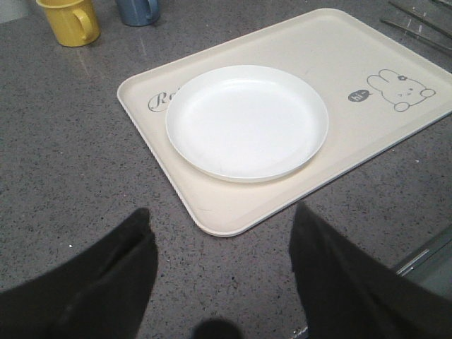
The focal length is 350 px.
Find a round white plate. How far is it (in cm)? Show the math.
Pixel: (247, 123)
Endpoints: (166, 123), (328, 123)
Span in the image = 328 - 166 = 162 px
True span ≈ 18.0 cm
Distance = focal length * true span / span in the image = 350 * 18.0 / 162 = 38.9 cm
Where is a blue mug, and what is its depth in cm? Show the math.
Pixel: (135, 12)
Endpoints: (119, 13), (159, 13)
Span in the image = 159 - 119 = 40 px
True span ≈ 6.5 cm
Distance = focal length * true span / span in the image = 350 * 6.5 / 40 = 56.9 cm
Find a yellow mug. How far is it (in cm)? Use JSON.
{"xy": [73, 19], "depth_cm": 49.0}
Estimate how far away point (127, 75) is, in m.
0.48
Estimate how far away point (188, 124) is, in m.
0.41
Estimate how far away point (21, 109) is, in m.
0.44
